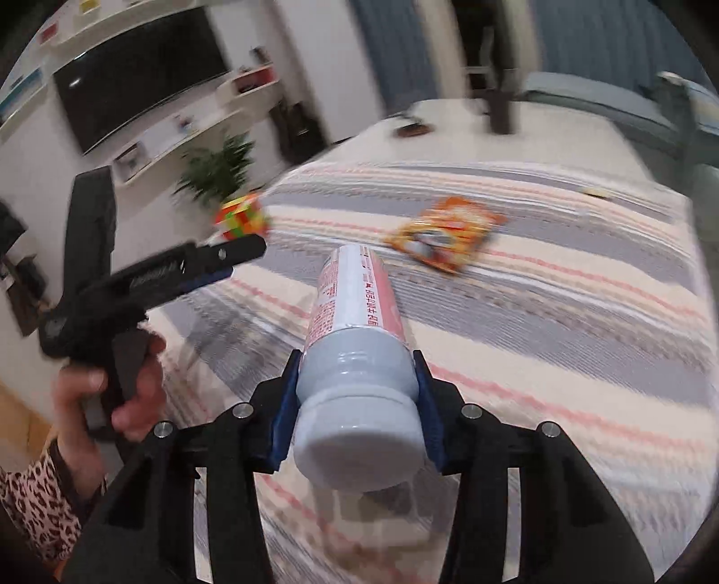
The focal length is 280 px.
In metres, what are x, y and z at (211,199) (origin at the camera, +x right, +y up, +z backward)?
(-0.807, 0.510, -1.309)

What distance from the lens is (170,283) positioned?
128mm

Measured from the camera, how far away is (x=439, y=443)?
0.222 ft

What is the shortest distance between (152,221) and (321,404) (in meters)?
1.740

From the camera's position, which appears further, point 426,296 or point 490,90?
point 490,90

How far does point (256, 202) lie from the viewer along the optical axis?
35.6cm

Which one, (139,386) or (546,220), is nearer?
(139,386)

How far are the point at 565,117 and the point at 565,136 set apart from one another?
22.9cm

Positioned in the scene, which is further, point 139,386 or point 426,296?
point 426,296

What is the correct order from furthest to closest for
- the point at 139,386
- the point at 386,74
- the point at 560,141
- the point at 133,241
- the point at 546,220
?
the point at 386,74 → the point at 133,241 → the point at 560,141 → the point at 546,220 → the point at 139,386

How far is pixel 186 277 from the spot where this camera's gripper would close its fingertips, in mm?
107

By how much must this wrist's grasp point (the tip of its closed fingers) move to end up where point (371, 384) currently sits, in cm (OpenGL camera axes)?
(0.3, 0.7, 4.4)

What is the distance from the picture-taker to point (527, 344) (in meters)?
0.161

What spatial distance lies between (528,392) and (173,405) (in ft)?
0.972

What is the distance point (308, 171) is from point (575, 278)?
476 mm

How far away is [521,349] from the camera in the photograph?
0.160 meters

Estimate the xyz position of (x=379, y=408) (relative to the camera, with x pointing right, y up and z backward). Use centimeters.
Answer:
(0.6, -3.4, -7.6)

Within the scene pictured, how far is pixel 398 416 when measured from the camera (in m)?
0.075

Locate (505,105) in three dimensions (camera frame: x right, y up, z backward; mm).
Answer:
(288, 366, -396)

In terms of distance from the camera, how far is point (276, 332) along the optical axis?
23.8 cm

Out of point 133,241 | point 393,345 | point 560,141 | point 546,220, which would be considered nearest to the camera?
point 393,345

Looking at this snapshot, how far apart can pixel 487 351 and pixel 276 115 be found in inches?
81.70

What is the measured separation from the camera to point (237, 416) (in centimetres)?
7.3

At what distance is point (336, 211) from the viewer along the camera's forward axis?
0.356 m

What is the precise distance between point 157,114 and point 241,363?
1.722 metres

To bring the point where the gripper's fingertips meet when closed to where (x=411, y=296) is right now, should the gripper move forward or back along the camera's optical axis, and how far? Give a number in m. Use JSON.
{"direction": "forward", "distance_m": 0.092}

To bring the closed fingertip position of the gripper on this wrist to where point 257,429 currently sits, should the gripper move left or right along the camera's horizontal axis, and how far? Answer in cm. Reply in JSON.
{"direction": "left", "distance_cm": 3.1}
